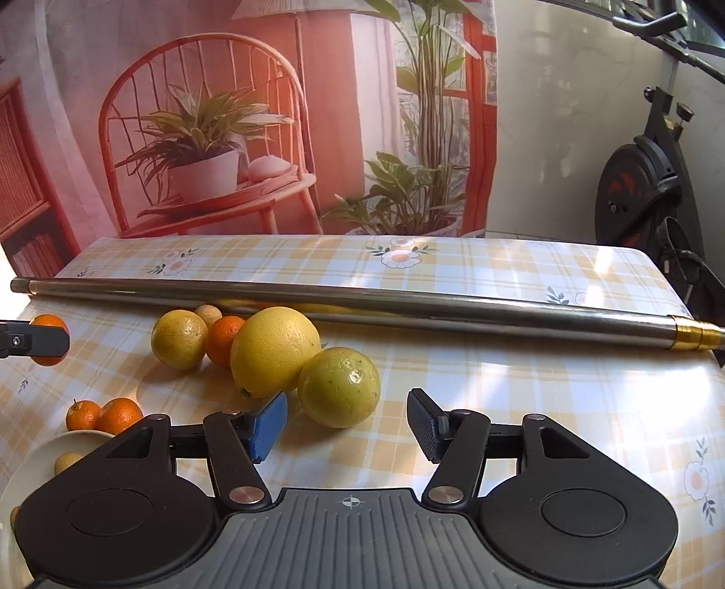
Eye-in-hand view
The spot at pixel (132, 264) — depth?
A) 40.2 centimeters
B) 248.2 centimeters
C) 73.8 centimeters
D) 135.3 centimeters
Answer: A
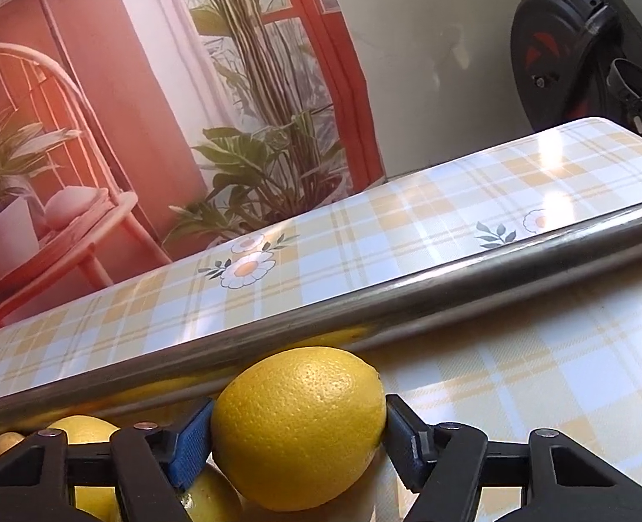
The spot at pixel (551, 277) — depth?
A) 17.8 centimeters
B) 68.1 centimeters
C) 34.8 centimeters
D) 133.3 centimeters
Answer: A
